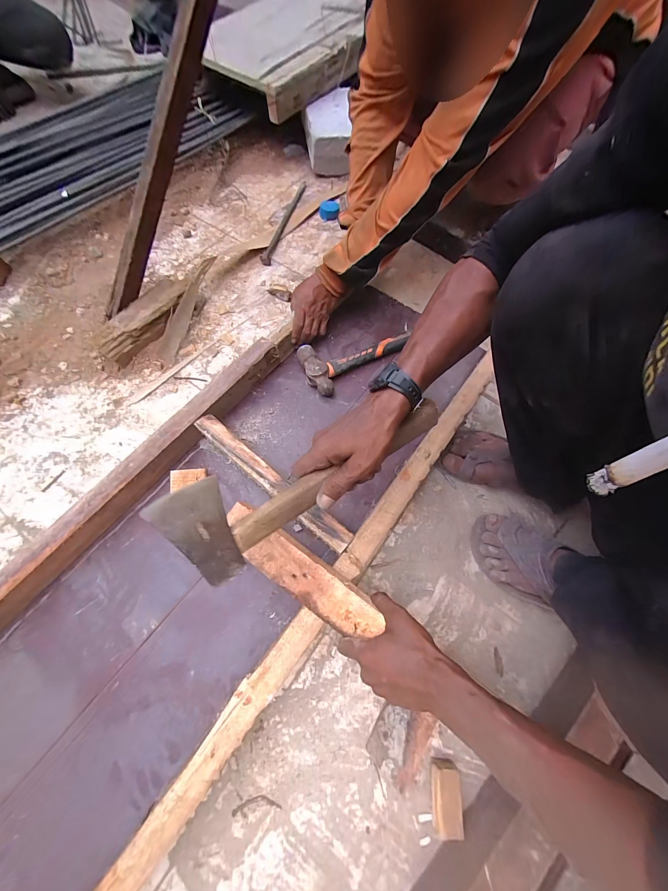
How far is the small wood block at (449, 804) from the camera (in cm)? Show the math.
Opposite edges: (444, 758), (449, 841)
Real size ≈ 11.0 cm
Size in the image = √((449 - 444)² + (841 - 758)²) = 83 px
Focal length ≈ 300 px
Distance from the camera = focal length · real size / size in the image = 300 · 11.0 / 83 = 39.8 cm
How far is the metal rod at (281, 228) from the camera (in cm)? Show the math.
Opposite edges: (303, 182), (264, 266)
Real size ≈ 25.8 cm
Size in the image = √((303 - 264)² + (266 - 182)²) = 93 px
Distance from the camera = focal length · real size / size in the image = 300 · 25.8 / 93 = 83.2 cm
